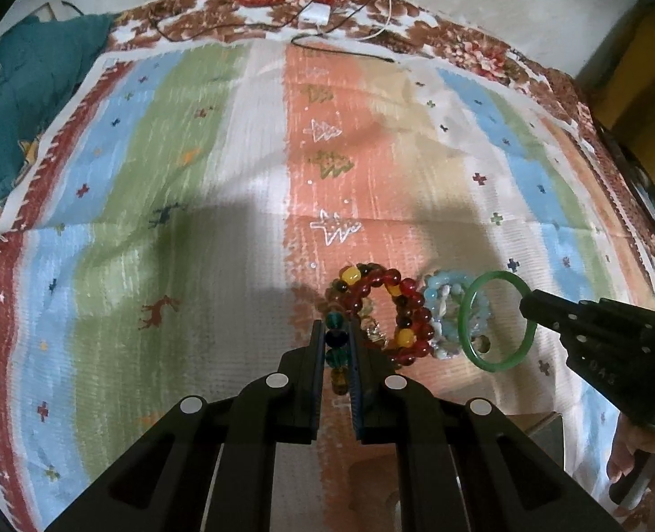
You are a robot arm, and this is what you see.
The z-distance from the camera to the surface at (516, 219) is 27.8 cm.
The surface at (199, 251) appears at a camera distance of 19.9 cm.
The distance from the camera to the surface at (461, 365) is 19.8 cm.
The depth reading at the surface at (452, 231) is 25.3 cm.
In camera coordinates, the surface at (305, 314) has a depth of 19.6 cm.
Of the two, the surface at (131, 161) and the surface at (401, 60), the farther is the surface at (401, 60).
